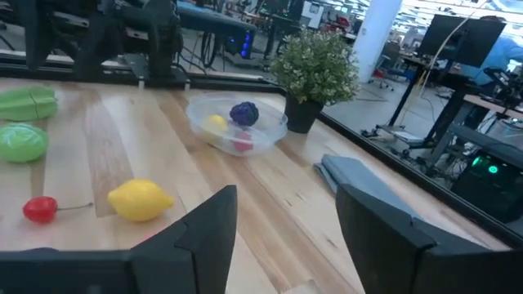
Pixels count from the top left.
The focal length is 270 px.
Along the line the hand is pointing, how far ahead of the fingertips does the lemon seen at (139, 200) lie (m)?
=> 0.129
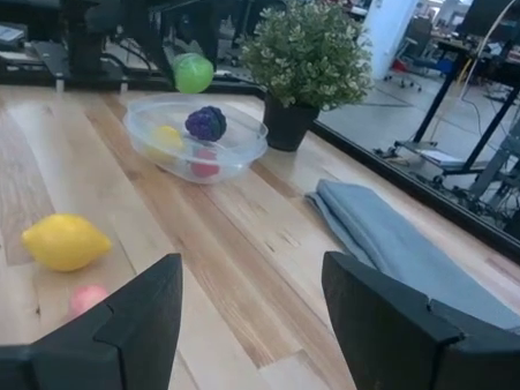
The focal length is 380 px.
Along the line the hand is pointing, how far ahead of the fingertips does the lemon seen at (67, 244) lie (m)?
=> 0.144
